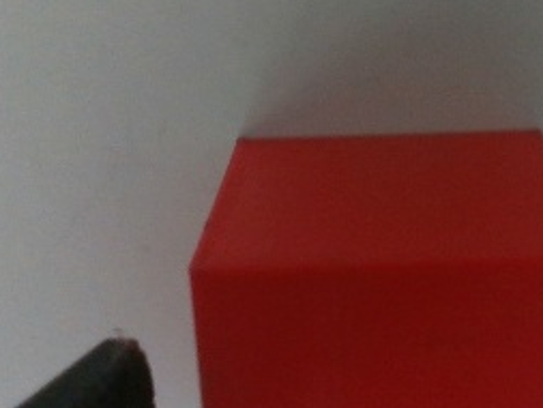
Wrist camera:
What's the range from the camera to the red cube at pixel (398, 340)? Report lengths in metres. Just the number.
0.116

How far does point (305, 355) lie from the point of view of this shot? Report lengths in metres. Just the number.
0.118

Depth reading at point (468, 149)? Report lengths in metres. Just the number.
0.153

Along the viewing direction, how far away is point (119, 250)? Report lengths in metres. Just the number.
0.173

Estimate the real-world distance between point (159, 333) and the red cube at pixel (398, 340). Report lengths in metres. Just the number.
0.071

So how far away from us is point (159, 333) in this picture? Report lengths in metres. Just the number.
0.178

